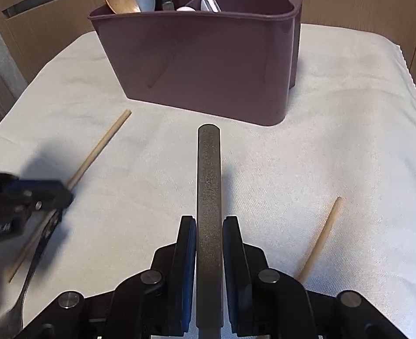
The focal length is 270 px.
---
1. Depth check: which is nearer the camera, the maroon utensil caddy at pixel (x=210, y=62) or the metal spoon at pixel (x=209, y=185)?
metal spoon
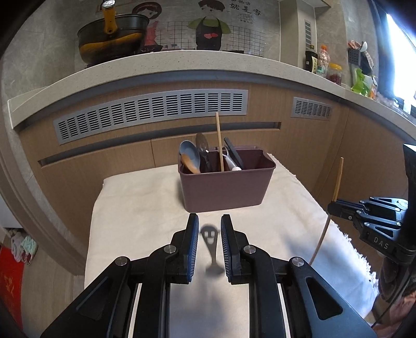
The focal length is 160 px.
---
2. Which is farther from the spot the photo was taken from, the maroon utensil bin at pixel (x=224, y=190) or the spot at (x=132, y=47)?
spot at (x=132, y=47)
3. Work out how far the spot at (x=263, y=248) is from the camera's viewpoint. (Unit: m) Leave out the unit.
0.256
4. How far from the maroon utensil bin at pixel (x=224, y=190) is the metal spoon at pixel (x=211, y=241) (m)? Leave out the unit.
0.097
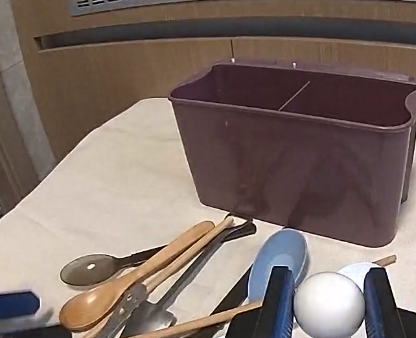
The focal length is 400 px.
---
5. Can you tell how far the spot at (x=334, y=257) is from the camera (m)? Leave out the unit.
0.272
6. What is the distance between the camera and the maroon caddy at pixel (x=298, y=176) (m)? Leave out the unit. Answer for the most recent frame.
0.274
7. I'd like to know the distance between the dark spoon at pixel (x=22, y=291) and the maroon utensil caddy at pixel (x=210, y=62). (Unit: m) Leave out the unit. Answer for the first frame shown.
0.240
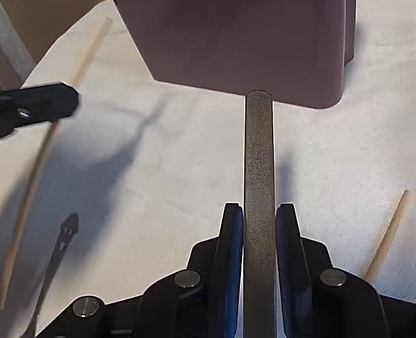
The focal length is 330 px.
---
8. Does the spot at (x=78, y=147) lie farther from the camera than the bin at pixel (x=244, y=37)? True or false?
true
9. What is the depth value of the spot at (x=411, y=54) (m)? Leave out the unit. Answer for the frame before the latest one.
0.379
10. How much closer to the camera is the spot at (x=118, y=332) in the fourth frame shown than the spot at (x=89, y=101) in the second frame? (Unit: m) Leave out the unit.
0.222
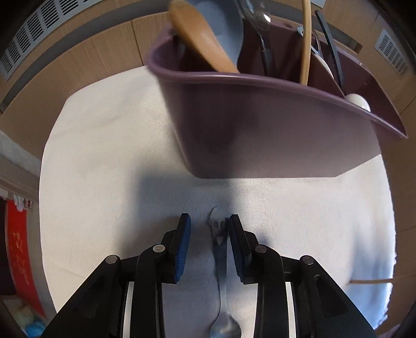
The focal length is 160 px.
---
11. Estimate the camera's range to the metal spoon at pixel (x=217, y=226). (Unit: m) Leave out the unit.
0.104
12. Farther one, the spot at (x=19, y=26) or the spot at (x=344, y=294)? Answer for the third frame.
spot at (x=19, y=26)
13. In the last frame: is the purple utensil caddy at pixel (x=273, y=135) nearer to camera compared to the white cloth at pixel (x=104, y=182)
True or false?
true
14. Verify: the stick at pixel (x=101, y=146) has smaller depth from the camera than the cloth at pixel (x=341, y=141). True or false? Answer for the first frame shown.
false
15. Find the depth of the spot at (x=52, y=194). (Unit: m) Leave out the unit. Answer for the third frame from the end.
0.432
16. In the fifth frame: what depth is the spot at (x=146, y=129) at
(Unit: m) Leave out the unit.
0.127
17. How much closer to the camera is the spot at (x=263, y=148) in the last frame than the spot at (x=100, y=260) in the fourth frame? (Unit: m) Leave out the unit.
0.131
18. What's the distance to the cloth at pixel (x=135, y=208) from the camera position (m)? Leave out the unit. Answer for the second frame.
0.330
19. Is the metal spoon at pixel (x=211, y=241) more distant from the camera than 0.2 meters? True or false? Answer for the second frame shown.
true
